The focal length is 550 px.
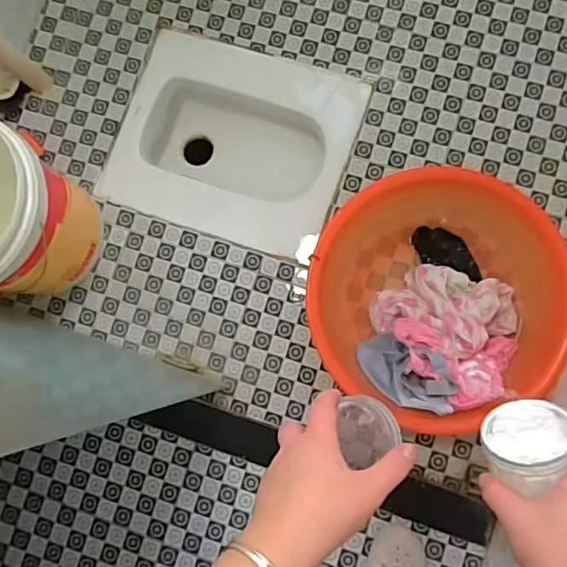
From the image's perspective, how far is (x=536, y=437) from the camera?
49.3 cm

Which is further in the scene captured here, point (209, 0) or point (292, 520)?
point (209, 0)

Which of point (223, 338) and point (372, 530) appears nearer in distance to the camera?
point (372, 530)

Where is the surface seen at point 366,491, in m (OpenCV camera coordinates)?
(0.058, 0.147, 0.384)

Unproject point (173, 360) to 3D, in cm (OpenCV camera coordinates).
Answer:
(-23.5, 16.4, 119.0)

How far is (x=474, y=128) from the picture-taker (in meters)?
1.161

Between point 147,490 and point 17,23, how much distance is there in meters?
1.061

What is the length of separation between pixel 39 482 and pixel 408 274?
888mm

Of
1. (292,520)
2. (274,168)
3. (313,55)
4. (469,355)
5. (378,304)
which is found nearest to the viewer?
(292,520)

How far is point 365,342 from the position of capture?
3.611 feet

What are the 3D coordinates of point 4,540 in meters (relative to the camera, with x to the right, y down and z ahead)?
(-0.583, 0.540, 1.188)

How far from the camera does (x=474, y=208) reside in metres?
1.081

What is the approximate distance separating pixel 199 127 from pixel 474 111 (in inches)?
26.30

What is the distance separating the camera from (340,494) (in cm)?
37.9

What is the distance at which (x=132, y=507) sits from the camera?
1153 mm

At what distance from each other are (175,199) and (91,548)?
0.771 metres

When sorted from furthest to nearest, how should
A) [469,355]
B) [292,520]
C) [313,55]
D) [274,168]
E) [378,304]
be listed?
[274,168] > [313,55] > [378,304] > [469,355] > [292,520]

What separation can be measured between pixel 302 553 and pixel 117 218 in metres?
1.011

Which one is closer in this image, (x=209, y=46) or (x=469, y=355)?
(x=469, y=355)

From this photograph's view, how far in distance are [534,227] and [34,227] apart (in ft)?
2.888

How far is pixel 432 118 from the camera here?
1.177 m

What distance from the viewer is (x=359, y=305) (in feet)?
3.738

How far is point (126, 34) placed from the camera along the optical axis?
130.1 centimetres
